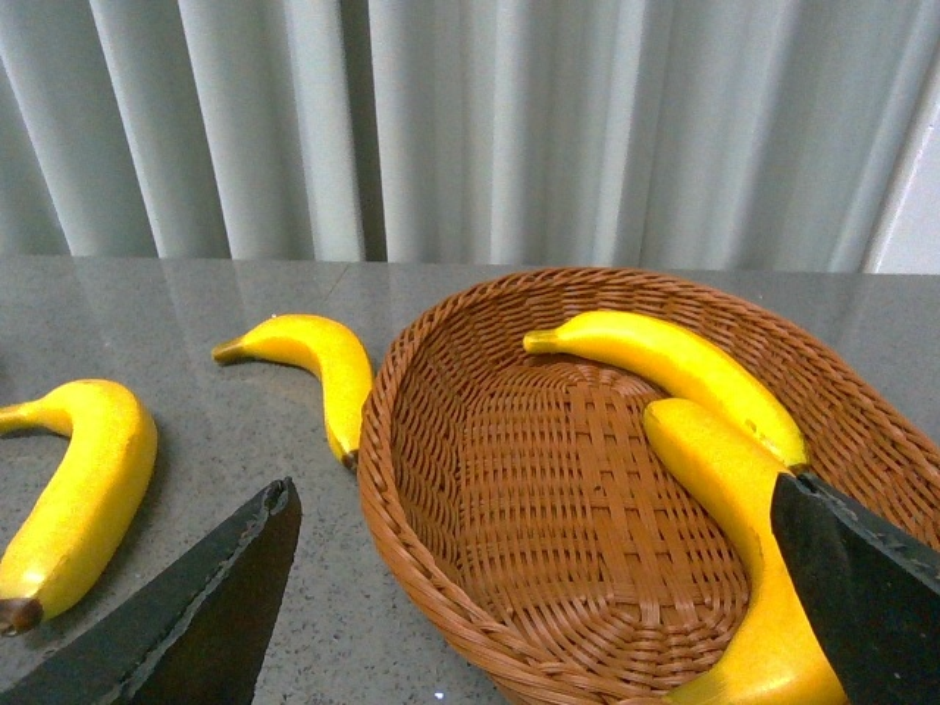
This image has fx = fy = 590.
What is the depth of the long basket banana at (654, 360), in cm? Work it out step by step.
Real span ~ 15.8 cm
Opposite edges: (566, 322), (794, 421)
Apparent span = sqrt((794 - 566)**2 + (421 - 322)**2) = 249 px
Distance from the camera = focal length * real span / apparent span = 590 * 15.8 / 249 = 37.4 cm
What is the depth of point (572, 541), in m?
0.28
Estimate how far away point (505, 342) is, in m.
0.42
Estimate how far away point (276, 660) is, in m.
0.24
